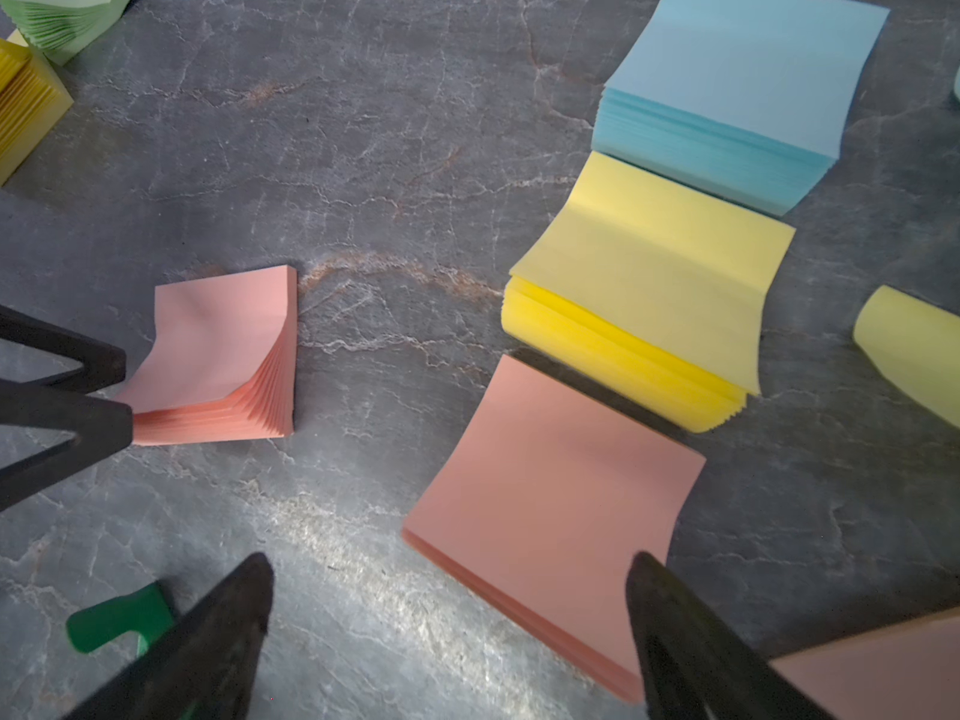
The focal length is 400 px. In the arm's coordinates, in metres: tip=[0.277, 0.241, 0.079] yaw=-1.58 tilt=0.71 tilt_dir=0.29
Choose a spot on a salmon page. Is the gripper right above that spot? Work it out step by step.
Salmon page: at (914, 667)
Spot straight below the gripper: (470, 549)
Error right in the picture ≈ 0.129 m
Error up in the picture ≈ -0.032 m
Picture right, in the arm's axes = (cos(yaw), sin(yaw)) = (cos(-1.58), sin(-1.58)) = (-0.009, -1.000)
Picture up, in the arm's axes = (-sin(yaw), cos(yaw)) = (1.000, -0.009)
Move = error right · picture right + error up · picture up = 0.129 · (-0.009, -1.000) + (-0.032) · (1.000, -0.009) = (-0.033, -0.129) m
Goal = tip + move = (0.277, 0.241) + (-0.033, -0.129) = (0.244, 0.112) m
Length of the move = √((-0.033)² + (-0.129)²) = 0.133 m
Lined up (within 0.02 m)? 0.133 ≥ 0.02, so no
